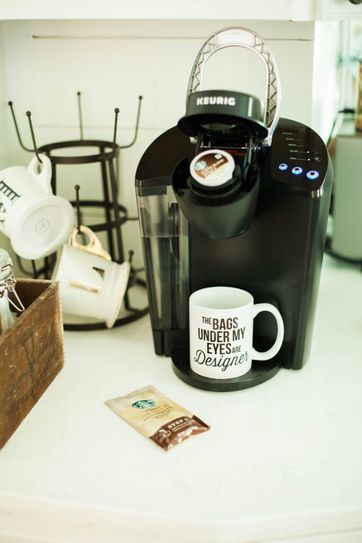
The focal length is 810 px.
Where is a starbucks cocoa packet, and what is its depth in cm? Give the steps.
Pixel: (157, 416)
Edge pixels: (107, 400), (201, 432)
Size in the image = sqrt((201 - 107)^2 + (432 - 400)^2) = 99 px
Real size ≈ 11.8 cm
Distance = focal length * real size / size in the image = 810 * 11.8 / 99 = 96.5 cm
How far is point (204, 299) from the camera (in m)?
1.035
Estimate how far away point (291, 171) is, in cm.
95.1
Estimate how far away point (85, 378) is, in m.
1.049
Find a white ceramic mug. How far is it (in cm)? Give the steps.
Pixel: (90, 280)
Edge pixels: (73, 230), (112, 325)
Size in the image = sqrt((112 - 73)^2 + (325 - 230)^2) = 103 px
Real size ≈ 14.6 cm
Distance = focal length * real size / size in the image = 810 * 14.6 / 103 = 114.8 cm
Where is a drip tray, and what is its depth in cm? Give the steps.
Pixel: (223, 384)
Edge pixels: (173, 369), (273, 376)
Size in the image = sqrt((273 - 173)^2 + (376 - 369)^2) = 100 px
Real size ≈ 12.8 cm
Distance = focal length * real size / size in the image = 810 * 12.8 / 100 = 103.7 cm
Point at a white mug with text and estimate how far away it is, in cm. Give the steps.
Pixel: (226, 332)
Edge pixels: (224, 378), (228, 287)
Size in the image = sqrt((228 - 224)^2 + (378 - 287)^2) = 91 px
Real size ≈ 11.2 cm
Distance = focal length * real size / size in the image = 810 * 11.2 / 91 = 99.7 cm
